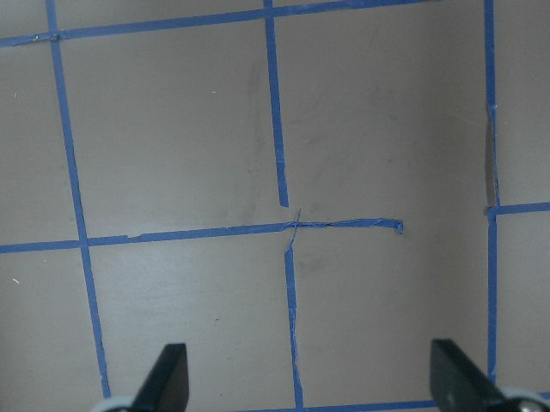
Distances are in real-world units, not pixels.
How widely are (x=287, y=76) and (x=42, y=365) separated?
470 millimetres

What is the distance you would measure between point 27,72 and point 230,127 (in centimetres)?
24.0

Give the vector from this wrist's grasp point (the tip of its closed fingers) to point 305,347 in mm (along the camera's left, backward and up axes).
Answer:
(-24, -329, -114)

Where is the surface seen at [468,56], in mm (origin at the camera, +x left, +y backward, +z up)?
(-209, -431, 164)

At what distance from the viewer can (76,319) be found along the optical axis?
0.496 meters

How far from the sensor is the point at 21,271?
1.603 feet

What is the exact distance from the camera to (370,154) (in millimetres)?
451

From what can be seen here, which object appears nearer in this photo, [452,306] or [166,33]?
[166,33]

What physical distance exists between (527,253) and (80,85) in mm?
548

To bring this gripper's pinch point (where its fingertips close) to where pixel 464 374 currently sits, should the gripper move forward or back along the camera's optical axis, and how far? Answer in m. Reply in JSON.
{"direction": "back", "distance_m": 0.041}

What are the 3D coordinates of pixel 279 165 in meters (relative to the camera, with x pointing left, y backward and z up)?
(-0.004, -0.457, 0.048)

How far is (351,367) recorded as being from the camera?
0.492 m

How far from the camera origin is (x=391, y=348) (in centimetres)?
48.6

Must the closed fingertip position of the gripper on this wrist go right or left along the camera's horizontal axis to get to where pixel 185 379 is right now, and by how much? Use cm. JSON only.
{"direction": "left", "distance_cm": 4.5}

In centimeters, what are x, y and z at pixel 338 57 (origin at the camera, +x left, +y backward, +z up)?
(-6.8, -43.6, 16.5)

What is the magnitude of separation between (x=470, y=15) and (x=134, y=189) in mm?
419

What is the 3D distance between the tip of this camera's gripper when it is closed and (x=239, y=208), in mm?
316

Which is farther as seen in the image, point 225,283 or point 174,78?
point 225,283

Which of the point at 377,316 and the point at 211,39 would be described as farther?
the point at 377,316

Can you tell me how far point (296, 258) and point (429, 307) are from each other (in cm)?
17.0

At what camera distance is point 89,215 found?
474mm

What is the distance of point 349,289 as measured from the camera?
0.477m

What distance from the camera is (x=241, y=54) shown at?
1.443ft

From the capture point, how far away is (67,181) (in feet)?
1.539

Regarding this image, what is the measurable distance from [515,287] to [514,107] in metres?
0.208
